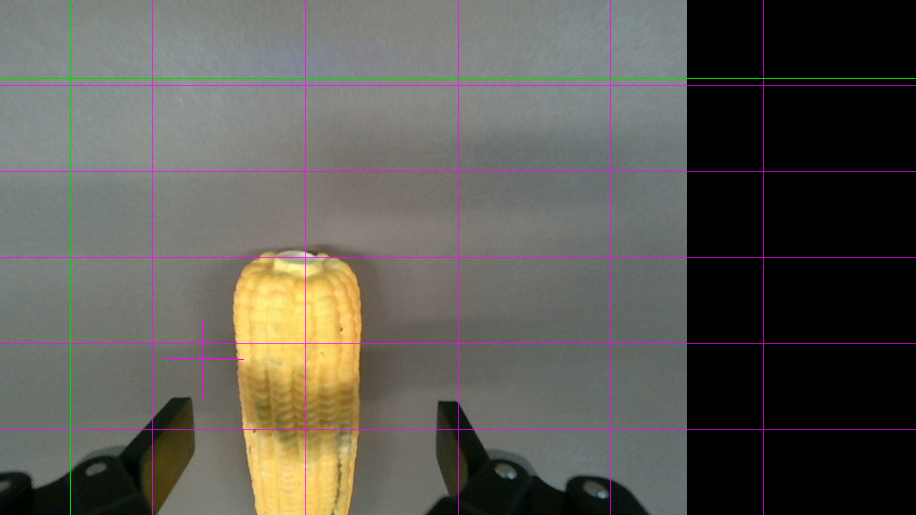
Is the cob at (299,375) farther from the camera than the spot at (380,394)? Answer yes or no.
no
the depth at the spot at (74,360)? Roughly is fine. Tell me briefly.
20 cm.
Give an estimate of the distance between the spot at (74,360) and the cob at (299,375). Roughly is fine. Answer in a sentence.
I'd say 12 cm.
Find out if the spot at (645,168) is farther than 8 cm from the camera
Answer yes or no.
yes
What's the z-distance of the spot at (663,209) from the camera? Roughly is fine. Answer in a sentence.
I'd say 18 cm.
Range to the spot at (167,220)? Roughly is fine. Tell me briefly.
Approximately 18 cm.
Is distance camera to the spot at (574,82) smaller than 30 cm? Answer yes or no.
yes
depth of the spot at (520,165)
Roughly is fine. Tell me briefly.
17 cm.
